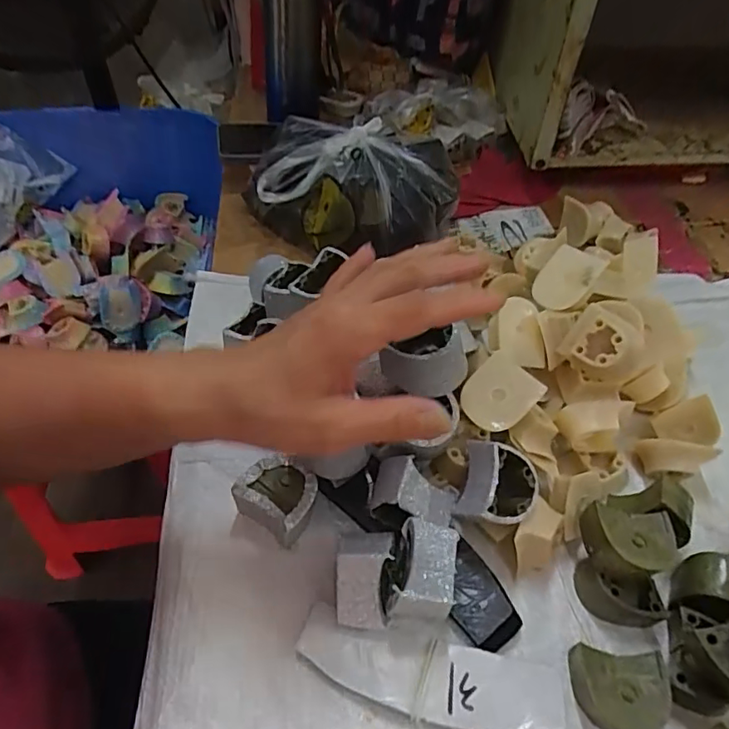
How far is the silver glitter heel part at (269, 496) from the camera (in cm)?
35.2
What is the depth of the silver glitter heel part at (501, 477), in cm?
33.2
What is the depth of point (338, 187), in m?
0.481
